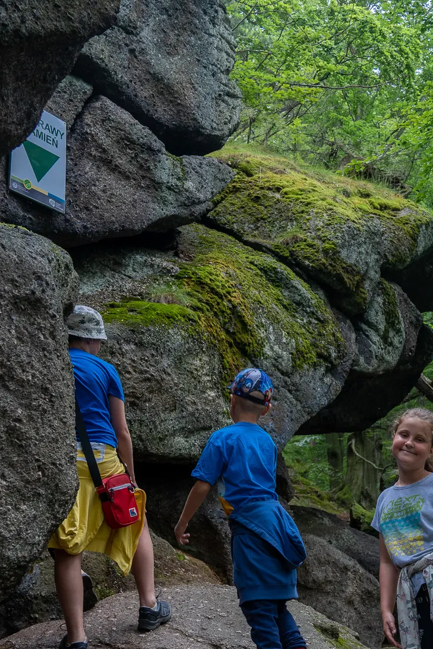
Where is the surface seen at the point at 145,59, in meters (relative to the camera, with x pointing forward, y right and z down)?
(8.89, -0.78, -2.98)

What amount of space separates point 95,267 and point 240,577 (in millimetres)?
4786

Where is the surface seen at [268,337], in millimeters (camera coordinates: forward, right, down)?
(8620, 605, 167)

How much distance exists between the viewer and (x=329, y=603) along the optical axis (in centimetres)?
969

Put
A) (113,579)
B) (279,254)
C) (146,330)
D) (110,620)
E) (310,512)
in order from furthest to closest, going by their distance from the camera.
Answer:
(310,512)
(279,254)
(146,330)
(113,579)
(110,620)

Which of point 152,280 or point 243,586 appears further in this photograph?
point 152,280

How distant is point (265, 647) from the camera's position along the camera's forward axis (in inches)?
151

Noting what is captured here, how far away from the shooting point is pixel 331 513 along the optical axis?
13.0 metres

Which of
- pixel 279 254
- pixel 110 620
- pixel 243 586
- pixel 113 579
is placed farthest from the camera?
pixel 279 254

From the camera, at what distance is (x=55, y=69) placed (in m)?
4.00

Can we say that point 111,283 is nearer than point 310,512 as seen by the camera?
Yes

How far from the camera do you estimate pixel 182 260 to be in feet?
28.8

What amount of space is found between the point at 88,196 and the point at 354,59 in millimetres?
8035

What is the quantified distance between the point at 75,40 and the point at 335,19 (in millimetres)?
10892

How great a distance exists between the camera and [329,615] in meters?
9.55

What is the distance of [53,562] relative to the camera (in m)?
5.38

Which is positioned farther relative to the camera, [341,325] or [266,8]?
[266,8]

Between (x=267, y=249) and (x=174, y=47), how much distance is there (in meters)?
2.64

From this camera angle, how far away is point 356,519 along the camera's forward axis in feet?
43.9

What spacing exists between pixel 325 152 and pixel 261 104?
3.48m

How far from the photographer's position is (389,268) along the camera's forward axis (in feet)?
36.5

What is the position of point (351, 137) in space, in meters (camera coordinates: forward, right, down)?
(15.48, 2.76, -3.76)

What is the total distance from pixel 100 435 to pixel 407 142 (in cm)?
897
